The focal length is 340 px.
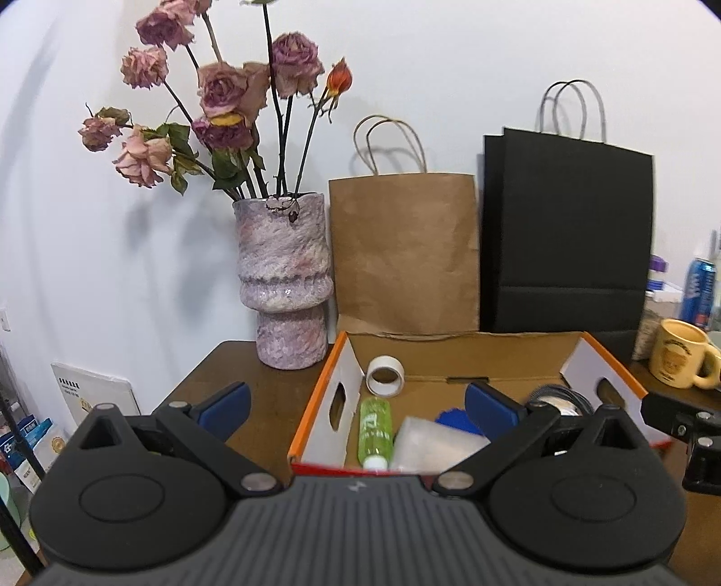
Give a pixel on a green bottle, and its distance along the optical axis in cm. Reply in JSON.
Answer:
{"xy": [375, 431], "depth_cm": 30.0}

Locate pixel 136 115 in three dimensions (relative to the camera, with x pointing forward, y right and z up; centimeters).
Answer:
(47.7, -43.6, 36.4)

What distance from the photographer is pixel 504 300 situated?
0.401 metres

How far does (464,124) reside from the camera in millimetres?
439

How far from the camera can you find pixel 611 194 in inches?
13.36

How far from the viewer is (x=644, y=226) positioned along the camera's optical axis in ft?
1.108

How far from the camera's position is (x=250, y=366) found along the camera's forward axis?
48.2 centimetres

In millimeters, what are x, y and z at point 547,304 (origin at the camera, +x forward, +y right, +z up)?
(395, 249, -5)

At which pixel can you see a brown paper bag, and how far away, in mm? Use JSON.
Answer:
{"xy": [406, 253], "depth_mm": 448}

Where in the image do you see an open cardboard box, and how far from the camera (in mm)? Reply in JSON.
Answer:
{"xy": [473, 356], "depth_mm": 410}

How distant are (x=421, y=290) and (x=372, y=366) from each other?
127 millimetres

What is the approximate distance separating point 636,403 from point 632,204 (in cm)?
27.0

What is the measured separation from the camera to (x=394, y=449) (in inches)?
10.03

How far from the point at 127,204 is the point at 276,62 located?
1.551 feet

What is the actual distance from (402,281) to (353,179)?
0.157m

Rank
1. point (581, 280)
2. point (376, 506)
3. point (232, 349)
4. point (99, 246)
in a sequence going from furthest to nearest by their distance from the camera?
point (99, 246), point (232, 349), point (581, 280), point (376, 506)

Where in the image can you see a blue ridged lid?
(453, 417)

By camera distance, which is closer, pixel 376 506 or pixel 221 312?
pixel 376 506

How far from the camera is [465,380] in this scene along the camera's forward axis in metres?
0.422

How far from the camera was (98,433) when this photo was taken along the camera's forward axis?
6.8cm

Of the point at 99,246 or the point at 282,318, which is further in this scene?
the point at 99,246

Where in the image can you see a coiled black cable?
(561, 399)
